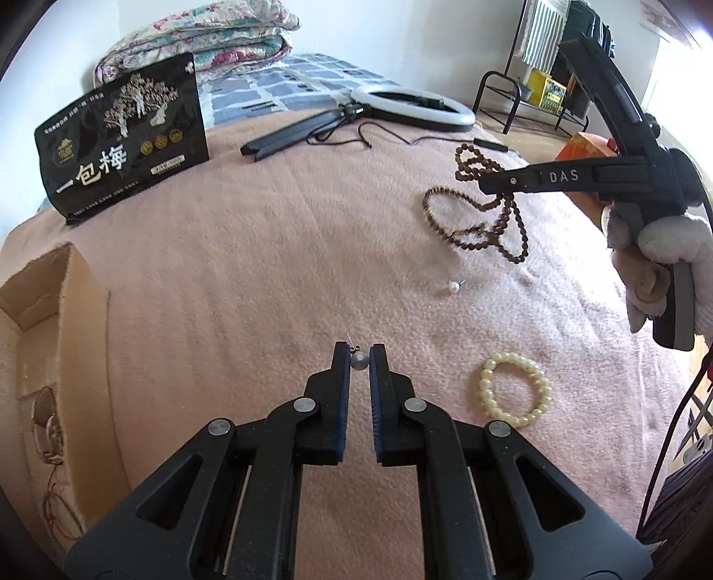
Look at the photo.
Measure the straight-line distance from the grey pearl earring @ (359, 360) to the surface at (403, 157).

290 millimeters

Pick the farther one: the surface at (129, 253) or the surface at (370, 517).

The surface at (129, 253)

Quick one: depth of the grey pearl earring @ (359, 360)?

118 millimeters

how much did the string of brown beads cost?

can't tell from the photo

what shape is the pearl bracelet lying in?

it's lying in a rough circle.

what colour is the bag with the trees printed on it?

mostly black

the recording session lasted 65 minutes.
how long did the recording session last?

it lasted 65 minutes.

